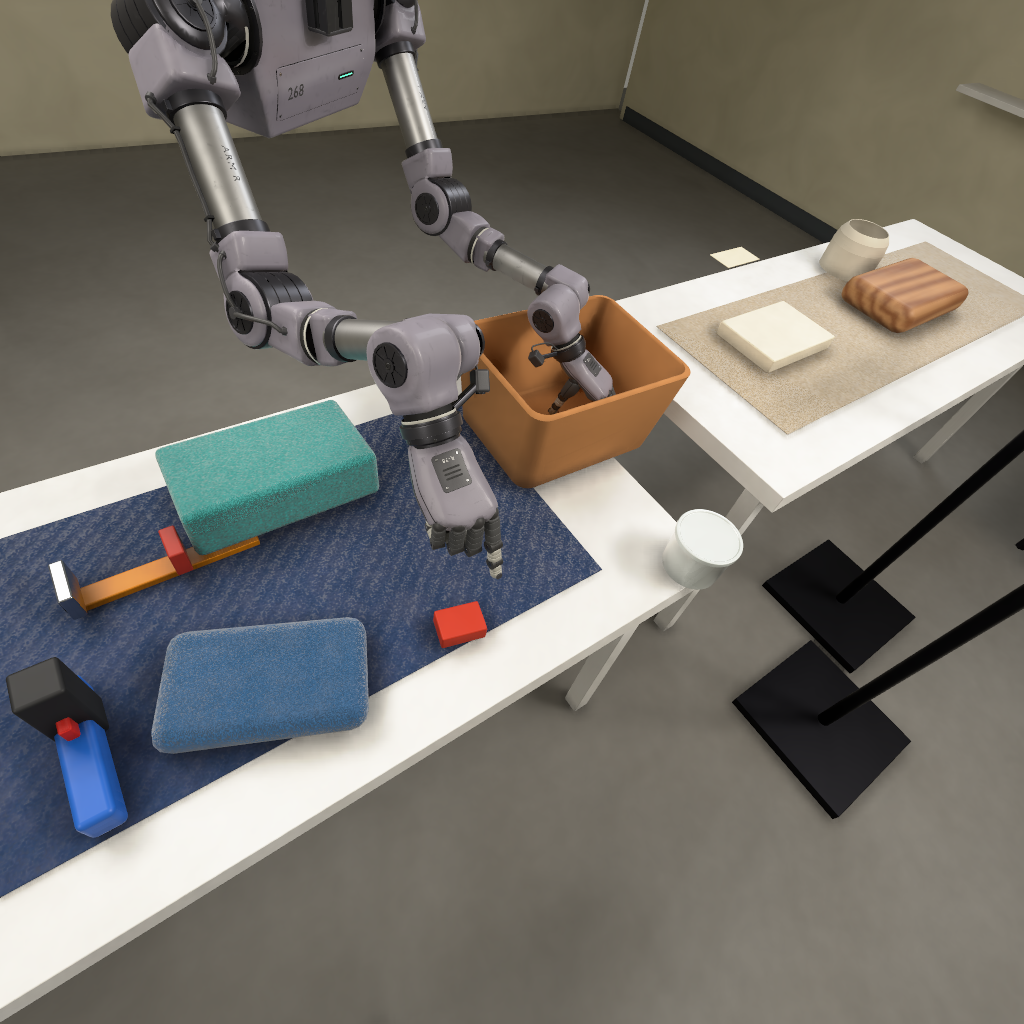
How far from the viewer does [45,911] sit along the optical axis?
624mm

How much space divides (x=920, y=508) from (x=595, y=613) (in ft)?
6.585

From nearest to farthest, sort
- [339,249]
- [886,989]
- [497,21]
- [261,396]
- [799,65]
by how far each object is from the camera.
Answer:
1. [886,989]
2. [261,396]
3. [339,249]
4. [799,65]
5. [497,21]

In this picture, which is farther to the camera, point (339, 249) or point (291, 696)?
point (339, 249)

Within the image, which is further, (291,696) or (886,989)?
(886,989)

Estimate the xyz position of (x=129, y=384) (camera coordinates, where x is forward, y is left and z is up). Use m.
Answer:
(2.103, 1.379, 0.460)

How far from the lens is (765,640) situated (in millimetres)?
1816

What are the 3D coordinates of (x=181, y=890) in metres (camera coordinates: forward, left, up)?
(0.651, 0.369, -0.423)

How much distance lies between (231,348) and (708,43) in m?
3.809

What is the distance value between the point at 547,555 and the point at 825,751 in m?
1.141

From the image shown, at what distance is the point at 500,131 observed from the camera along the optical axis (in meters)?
4.136

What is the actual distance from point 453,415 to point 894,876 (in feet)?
5.418

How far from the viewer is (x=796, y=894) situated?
4.552ft

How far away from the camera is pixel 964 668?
73.17 inches

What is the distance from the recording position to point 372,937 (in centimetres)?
122.2

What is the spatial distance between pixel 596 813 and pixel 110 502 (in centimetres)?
124.6

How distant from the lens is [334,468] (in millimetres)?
922

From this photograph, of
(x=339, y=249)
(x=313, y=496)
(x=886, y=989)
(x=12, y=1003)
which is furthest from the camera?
(x=339, y=249)

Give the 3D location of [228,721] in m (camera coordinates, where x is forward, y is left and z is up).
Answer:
(0.719, 0.349, -0.258)

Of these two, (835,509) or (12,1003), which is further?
(835,509)

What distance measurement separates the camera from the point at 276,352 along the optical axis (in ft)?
7.630

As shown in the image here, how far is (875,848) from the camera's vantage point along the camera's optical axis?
1478mm

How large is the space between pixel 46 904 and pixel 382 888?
2.607 ft
